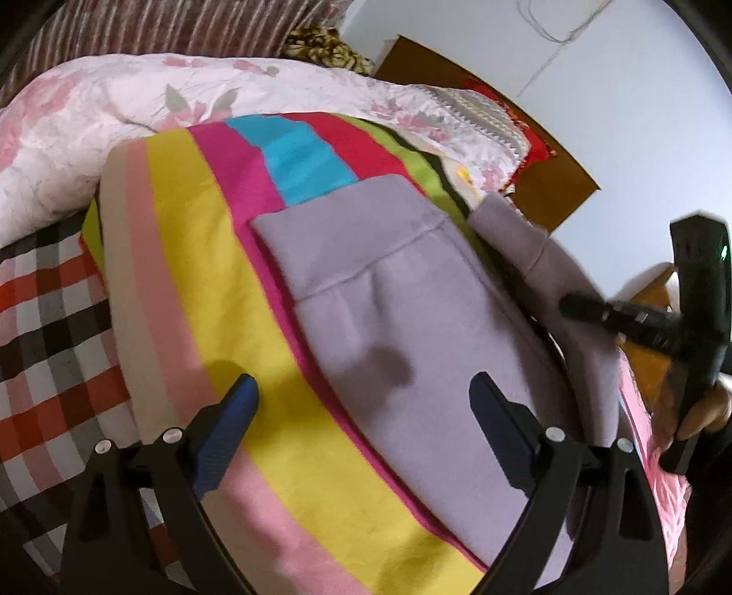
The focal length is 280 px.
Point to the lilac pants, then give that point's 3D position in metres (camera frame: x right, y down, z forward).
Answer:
(402, 329), at (0.020, 0.015, 0.145)

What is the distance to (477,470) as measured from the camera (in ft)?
0.404

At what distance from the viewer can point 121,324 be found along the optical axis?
0.104 meters

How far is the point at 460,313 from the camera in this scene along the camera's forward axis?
0.166 metres

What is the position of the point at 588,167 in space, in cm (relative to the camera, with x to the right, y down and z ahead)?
(113.3, -67.1, 96.3)

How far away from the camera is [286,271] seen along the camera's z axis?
5.49 inches

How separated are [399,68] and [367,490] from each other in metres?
1.929

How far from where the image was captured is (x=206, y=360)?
11.1 centimetres

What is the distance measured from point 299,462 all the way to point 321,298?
0.257 feet

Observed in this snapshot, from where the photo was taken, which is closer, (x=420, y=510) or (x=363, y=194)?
(x=420, y=510)

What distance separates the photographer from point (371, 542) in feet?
0.299

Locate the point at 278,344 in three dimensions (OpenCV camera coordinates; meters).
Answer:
(-0.040, 0.020, 0.127)

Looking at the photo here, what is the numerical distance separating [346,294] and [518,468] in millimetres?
111

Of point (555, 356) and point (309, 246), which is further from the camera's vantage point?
point (555, 356)

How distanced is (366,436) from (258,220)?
128mm

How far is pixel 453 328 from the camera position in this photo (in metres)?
0.158

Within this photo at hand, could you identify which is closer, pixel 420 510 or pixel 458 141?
pixel 420 510

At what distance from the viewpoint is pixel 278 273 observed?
0.146m
